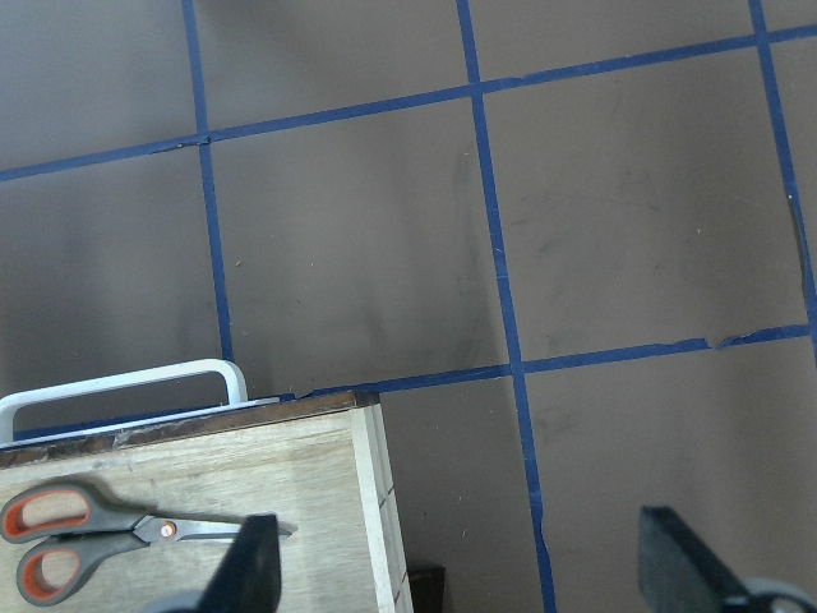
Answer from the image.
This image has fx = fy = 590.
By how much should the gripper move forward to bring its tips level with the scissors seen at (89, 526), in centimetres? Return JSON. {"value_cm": 21.4}
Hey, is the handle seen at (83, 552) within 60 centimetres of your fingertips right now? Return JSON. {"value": true}
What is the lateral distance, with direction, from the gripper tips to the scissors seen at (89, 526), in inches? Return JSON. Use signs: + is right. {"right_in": -8.8}
